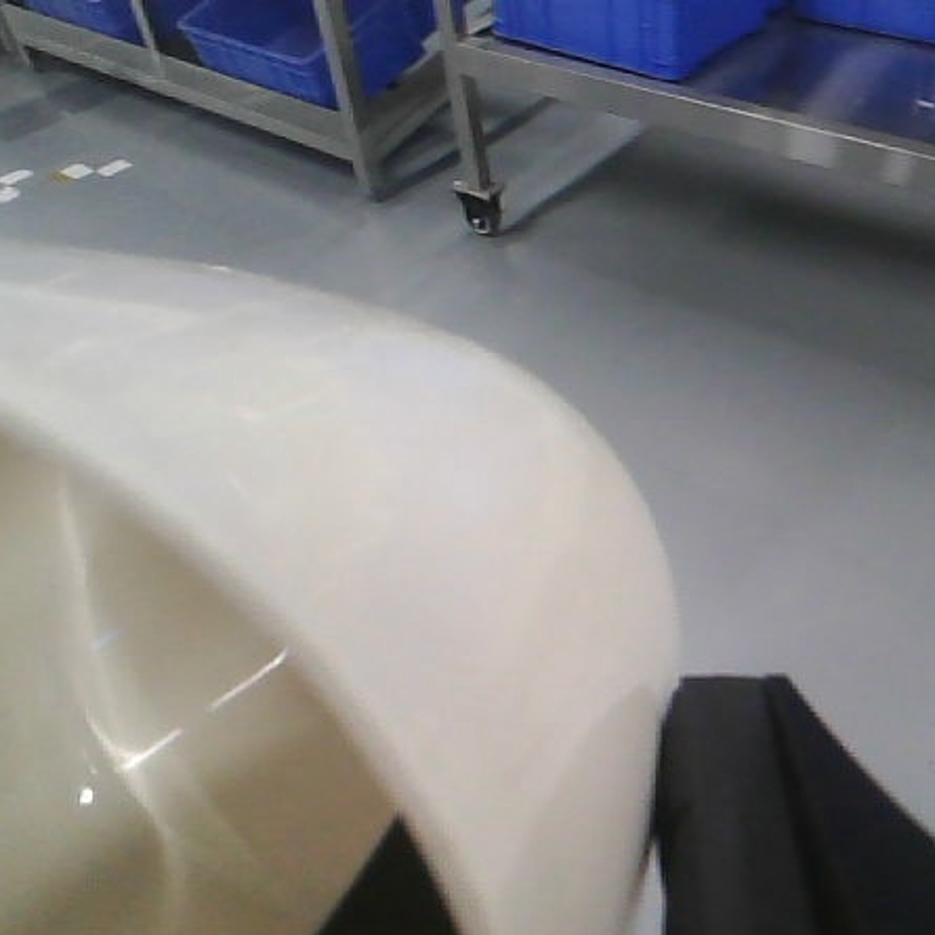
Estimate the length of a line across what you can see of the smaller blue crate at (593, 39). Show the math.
True span ≈ 37.5 cm
Endpoints: (509, 39), (738, 39)
Span in the image = 738 − 509 = 229 px
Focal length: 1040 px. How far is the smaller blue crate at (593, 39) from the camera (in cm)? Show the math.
Depth = focal length × true span / span in the image = 1040 × 37.5 / 229 = 170.3 cm
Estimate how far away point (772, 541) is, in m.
1.382
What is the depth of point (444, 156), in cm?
218.6
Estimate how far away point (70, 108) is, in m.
2.432
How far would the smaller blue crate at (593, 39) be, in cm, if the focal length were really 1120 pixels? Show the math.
Depth = focal length × true span / span in the image = 1120 × 37.5 / 229 = 183.4 cm
